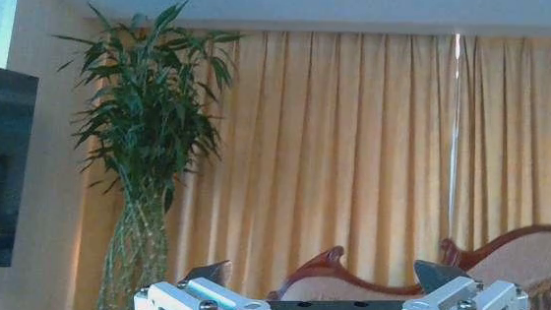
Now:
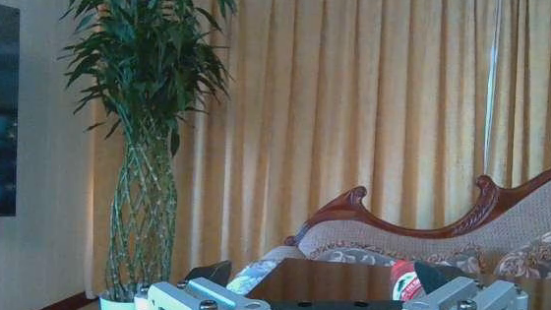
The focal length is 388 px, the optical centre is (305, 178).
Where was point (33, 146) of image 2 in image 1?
[30, 198]
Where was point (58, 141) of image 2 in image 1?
[53, 193]
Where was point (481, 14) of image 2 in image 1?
[444, 96]
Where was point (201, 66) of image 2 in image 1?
[198, 132]
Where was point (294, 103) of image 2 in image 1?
[279, 167]
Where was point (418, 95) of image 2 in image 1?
[390, 164]
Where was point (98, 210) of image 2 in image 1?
[83, 261]
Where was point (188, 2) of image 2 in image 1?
[190, 77]
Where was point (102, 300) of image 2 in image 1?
out of view
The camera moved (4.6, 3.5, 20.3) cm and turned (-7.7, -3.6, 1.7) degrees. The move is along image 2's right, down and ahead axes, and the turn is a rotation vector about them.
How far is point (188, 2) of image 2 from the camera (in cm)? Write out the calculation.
In image 1: (190, 77)
Lens distortion: small
Corrected for the turn = (190, 77) rotated by (7.7, 3.6, -1.7) degrees = (208, 25)
Parallax in y = 25 − 2 = 23 px
Pixels from centre = 25 − 178 = -153 px
Depth = (focal length × move down − pixels from centre × move ahead) / parallax = (388 × 3.5 − (-153) × 20.3) / 23 = (1358 − (-3105.9)) / 23 = 4463.9 / 23 = 194.1 cm
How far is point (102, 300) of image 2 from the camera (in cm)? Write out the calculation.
In image 1: out of view, so can't triangulate
Depth ≈ 173.1 cm
